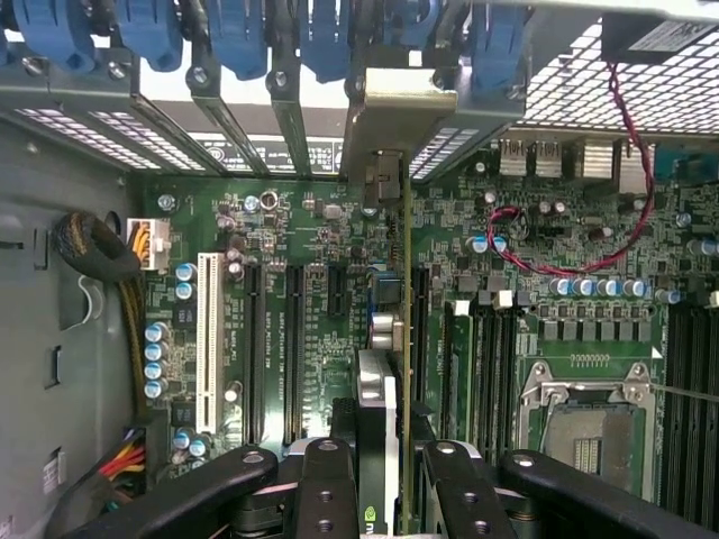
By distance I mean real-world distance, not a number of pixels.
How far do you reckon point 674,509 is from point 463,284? ~6.7 inches
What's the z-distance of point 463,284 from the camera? ~8.9 inches
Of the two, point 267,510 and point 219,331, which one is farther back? point 219,331
